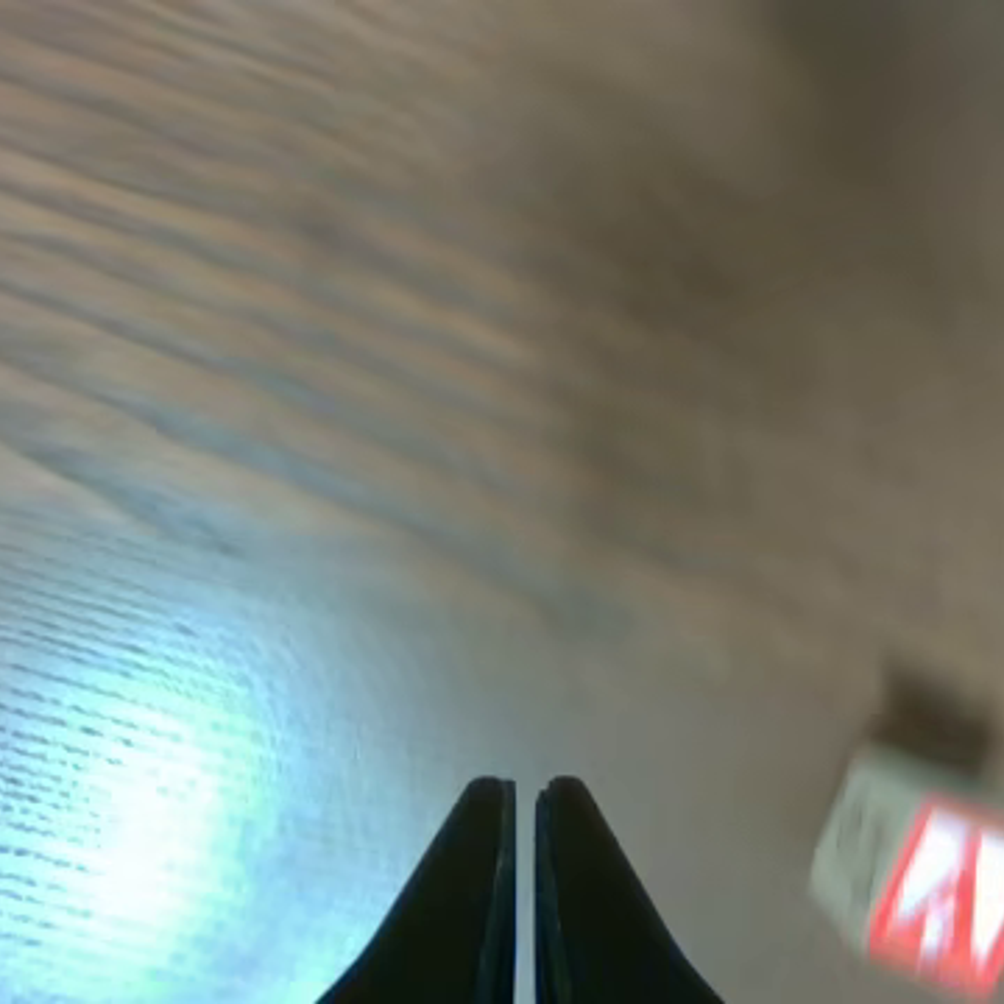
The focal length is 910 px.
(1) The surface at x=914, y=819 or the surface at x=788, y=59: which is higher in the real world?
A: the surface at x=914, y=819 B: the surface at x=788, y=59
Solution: A: the surface at x=914, y=819
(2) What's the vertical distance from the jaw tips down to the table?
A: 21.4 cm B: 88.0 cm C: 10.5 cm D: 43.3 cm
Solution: C: 10.5 cm
